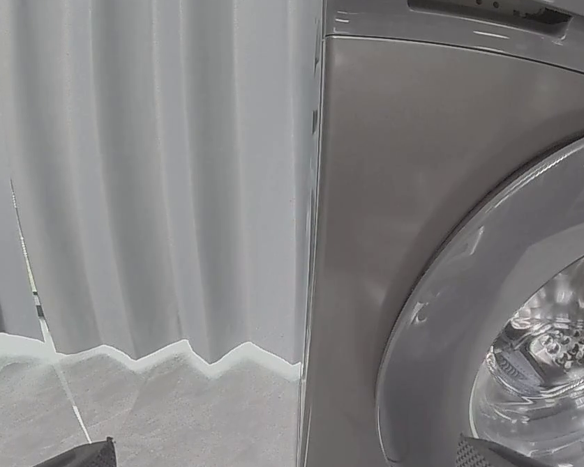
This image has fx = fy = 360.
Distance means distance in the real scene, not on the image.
From the point at x=129, y=302 to the point at x=372, y=201 it is 83.2 centimeters.
Comparing the point at x=256, y=341 and the point at x=401, y=132, the more distant object is the point at x=256, y=341.
Of the point at x=111, y=159 and the point at x=402, y=429, the more distant from the viewpoint is the point at x=111, y=159.
Relative to the camera, the point at x=372, y=201 sits at a depth of 26.1 centimeters.
The point at x=129, y=302 is at a depth of 90.0 centimeters.
Along the camera's viewing axis, the point at x=114, y=279 is 89.3 centimeters out.
Measured in 3D, the distance from the point at x=402, y=429 to the point at x=114, y=279 is 82.9 centimeters.
